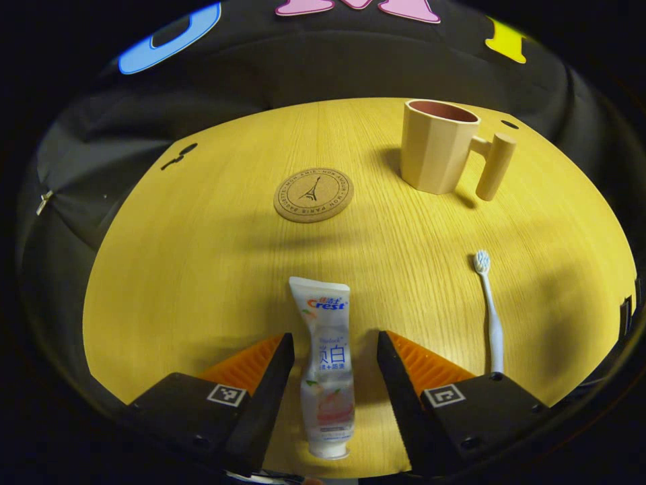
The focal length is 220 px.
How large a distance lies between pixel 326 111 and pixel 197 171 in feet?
0.968

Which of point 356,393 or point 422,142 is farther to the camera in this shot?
point 422,142

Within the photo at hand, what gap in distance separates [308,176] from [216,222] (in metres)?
0.125

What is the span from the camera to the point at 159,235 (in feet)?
0.782

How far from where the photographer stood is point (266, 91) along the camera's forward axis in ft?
1.283

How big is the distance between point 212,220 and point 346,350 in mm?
213

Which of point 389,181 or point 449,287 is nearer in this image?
point 449,287

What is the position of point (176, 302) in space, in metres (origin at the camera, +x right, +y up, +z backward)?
(-0.151, -0.067, -0.176)

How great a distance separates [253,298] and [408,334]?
129 millimetres

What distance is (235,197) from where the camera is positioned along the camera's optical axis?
25.0cm

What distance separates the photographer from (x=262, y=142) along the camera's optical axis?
33.1cm

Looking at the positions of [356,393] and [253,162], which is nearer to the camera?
[356,393]

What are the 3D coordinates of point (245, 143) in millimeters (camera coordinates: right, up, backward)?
(-144, 205, -341)

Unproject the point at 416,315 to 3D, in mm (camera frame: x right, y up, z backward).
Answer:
(70, -63, -143)

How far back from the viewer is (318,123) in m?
0.348

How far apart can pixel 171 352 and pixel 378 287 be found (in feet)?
0.689

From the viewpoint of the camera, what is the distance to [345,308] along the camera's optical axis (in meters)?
0.149

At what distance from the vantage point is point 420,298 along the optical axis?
0.150m

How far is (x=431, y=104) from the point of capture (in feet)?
0.553

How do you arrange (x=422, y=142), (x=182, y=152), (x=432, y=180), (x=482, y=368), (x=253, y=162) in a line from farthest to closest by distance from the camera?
(x=182, y=152), (x=253, y=162), (x=432, y=180), (x=422, y=142), (x=482, y=368)

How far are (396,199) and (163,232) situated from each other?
30.1 cm

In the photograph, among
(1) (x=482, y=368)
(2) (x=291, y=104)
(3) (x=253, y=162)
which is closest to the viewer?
(1) (x=482, y=368)

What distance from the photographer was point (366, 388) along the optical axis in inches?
4.60
